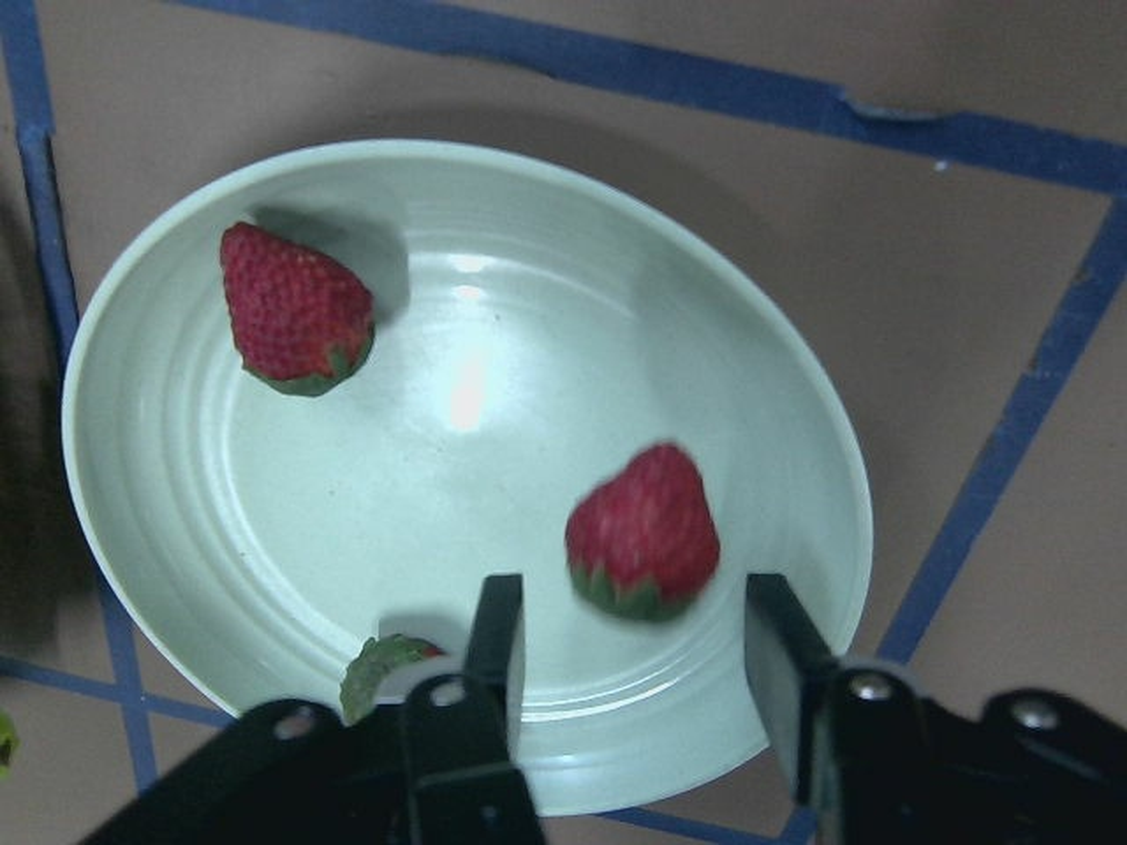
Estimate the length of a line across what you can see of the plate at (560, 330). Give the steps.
Physical size: about 18.6 cm
Opposite edges: (78, 337), (865, 592)
Apparent size = sqrt((865 - 78)^2 + (592 - 337)^2) = 827 px
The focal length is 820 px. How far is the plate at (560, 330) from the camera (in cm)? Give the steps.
Distance = focal length * physical size / apparent size = 820 * 18.6 / 827 = 18.4 cm
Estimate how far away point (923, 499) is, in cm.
20.6
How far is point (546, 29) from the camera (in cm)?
16.2
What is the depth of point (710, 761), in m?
0.23
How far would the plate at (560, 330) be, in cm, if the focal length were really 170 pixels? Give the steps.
Distance = focal length * physical size / apparent size = 170 * 18.6 / 827 = 3.8 cm
